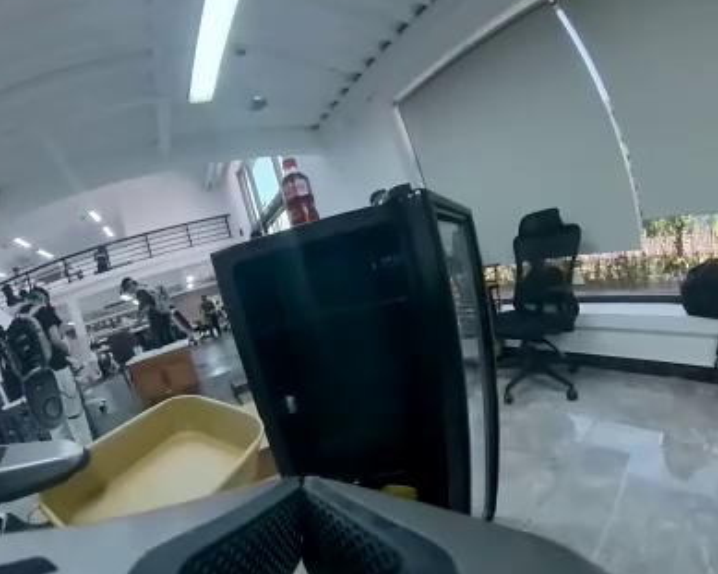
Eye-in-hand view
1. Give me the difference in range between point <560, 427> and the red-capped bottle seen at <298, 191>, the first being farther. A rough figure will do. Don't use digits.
fifty-six centimetres
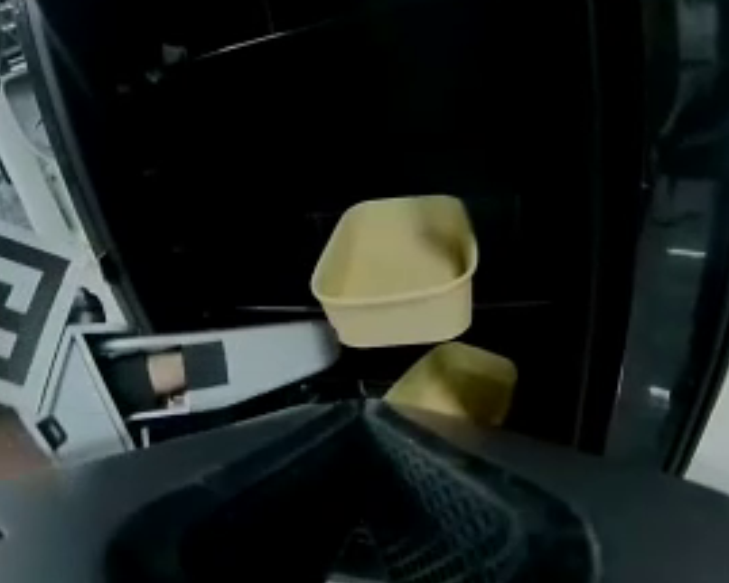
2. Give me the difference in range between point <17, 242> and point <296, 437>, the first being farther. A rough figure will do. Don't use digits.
three centimetres
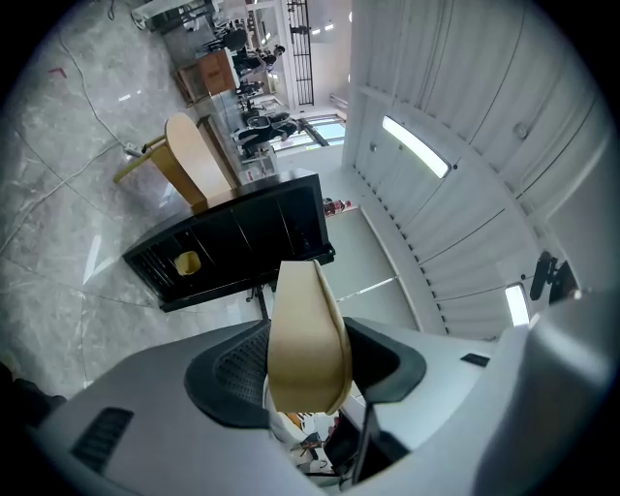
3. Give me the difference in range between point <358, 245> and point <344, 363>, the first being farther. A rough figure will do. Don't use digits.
two hundred thirty-five centimetres
